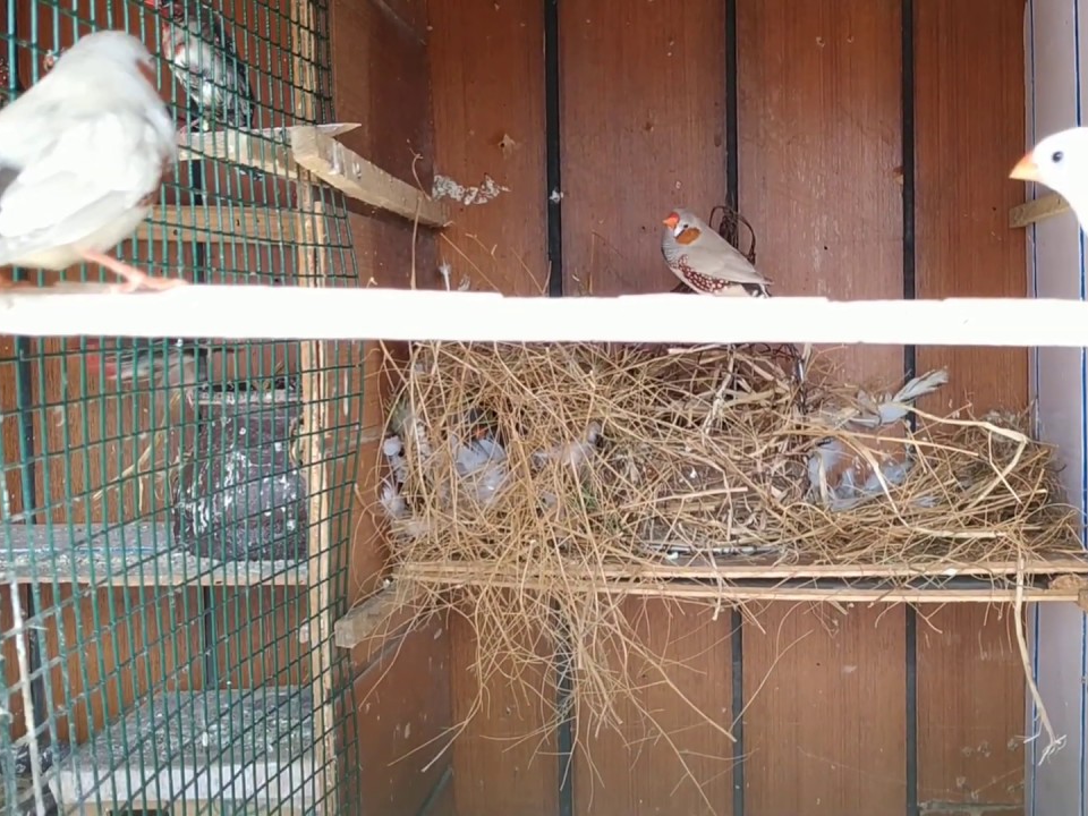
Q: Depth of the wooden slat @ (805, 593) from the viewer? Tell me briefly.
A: 30.3 inches or so.
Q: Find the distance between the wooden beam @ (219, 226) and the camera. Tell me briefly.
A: Approximately 27.3 inches.
